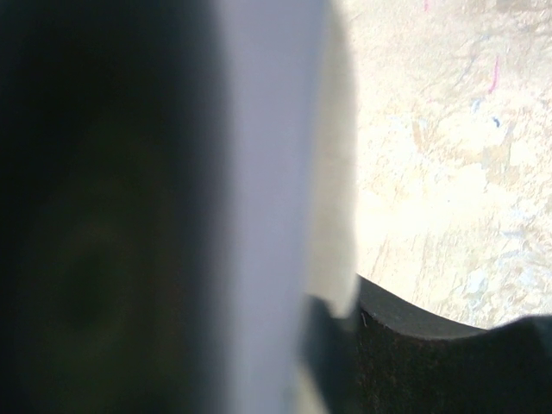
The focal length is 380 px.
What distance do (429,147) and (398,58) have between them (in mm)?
69

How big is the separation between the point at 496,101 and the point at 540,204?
0.074m

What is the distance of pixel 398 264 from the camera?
24.3 centimetres

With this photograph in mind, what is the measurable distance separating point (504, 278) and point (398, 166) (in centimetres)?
9.5

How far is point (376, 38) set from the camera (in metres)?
0.275

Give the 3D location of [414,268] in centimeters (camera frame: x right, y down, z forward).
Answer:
(8.7, 3.9, 24.2)

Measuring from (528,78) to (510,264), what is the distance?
127 millimetres

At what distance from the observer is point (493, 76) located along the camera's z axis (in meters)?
0.266

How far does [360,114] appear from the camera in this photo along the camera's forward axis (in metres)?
0.264

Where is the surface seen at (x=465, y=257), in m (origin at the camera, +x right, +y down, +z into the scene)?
(0.118, 0.032, 0.243)

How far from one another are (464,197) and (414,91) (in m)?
0.079

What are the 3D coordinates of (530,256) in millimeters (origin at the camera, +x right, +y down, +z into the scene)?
(157, 31, 241)

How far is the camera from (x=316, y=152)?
0.259m

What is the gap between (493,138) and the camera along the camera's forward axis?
25.7 centimetres

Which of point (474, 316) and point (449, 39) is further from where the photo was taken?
point (449, 39)

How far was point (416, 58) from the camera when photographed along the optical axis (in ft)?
0.887

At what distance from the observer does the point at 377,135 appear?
0.854 ft

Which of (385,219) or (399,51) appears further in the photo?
(399,51)

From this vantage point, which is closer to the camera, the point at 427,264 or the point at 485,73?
the point at 427,264

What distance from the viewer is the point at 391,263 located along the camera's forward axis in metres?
0.243

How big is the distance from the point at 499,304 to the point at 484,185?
0.247 ft
